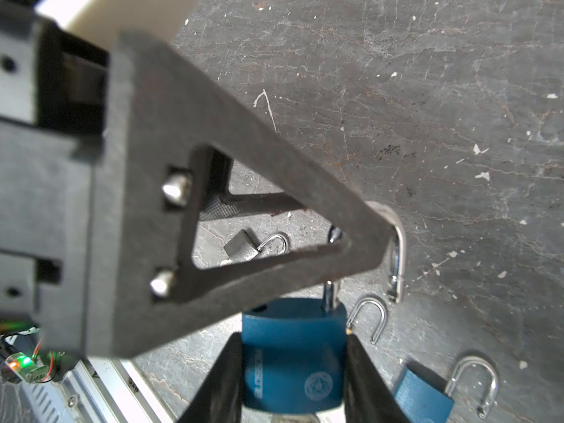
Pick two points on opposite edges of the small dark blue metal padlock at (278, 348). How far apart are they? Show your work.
Physical size ~ 3.5 cm
Opposite edges: (243, 350), (345, 346)
Size in the image = sqrt((345 - 243)**2 + (350 - 346)**2) = 102 px
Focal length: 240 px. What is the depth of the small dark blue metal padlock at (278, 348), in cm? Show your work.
Depth = focal length * physical size / size in the image = 240 * 3.5 / 102 = 8.2 cm
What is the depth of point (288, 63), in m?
0.309
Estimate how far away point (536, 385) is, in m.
0.179
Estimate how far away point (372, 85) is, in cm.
27.0
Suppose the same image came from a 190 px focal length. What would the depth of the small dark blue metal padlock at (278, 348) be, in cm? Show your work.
Depth = focal length * physical size / size in the image = 190 * 3.5 / 102 = 6.5 cm
